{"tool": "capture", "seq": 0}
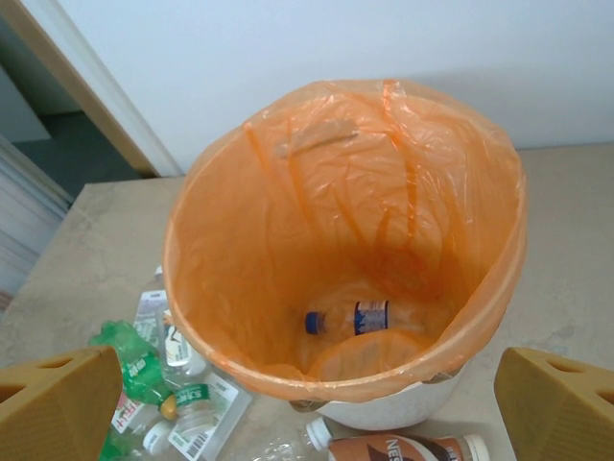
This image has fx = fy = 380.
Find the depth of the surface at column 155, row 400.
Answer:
47.8 cm
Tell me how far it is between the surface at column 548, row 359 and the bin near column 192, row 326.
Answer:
21.1 cm
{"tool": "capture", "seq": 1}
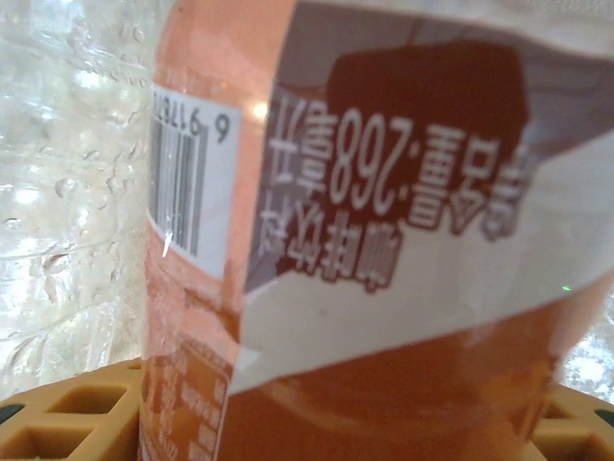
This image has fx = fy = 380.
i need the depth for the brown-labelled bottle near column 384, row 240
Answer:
4.5 cm
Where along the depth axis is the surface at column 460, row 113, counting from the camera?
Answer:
4.5 cm
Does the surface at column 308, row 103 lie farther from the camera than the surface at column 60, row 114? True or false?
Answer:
False
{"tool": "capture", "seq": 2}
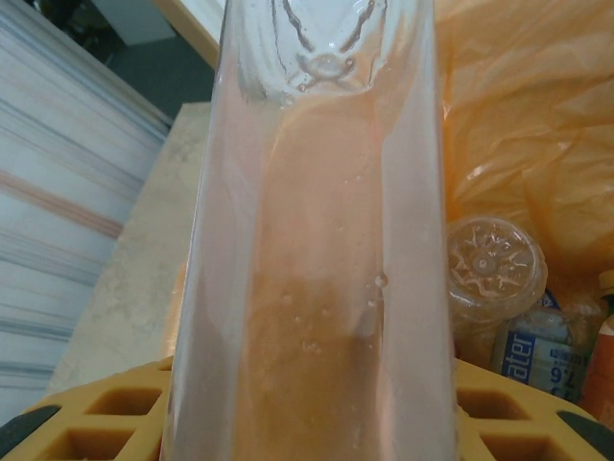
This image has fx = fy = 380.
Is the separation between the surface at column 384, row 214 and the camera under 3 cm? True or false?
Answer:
False
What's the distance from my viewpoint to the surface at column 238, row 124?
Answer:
6.3 cm
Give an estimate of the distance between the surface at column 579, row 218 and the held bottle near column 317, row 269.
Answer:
25.3 cm
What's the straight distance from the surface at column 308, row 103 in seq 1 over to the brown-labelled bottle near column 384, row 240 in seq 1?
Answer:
1.9 cm
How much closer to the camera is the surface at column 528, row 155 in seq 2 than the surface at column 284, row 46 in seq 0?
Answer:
37.2 cm
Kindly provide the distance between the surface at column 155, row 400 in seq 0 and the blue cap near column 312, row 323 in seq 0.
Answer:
22.2 cm
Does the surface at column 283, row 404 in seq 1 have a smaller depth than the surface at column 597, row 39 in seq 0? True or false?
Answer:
True
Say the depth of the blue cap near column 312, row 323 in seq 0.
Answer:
49.5 cm
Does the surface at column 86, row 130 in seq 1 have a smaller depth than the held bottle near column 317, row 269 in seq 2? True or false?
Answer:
False
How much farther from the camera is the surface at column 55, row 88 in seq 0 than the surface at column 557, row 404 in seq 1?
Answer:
269.6 cm
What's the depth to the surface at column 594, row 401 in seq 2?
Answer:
19.4 cm
